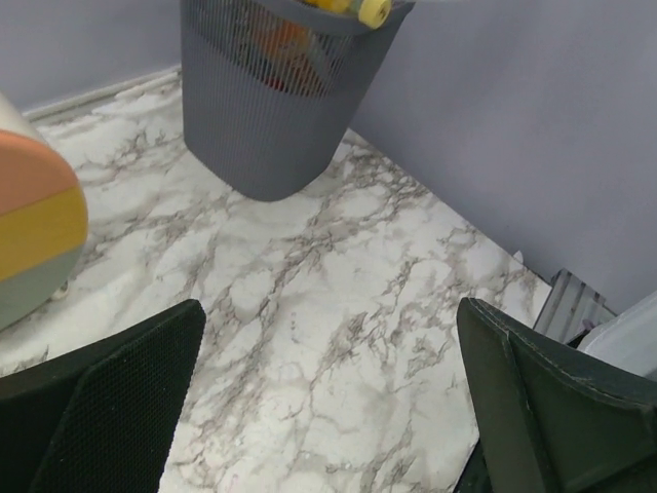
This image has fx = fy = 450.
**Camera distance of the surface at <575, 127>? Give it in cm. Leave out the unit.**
63.8

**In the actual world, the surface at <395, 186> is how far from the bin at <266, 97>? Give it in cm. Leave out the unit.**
33.2

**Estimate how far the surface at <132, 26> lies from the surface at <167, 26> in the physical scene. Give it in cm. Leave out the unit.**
6.2

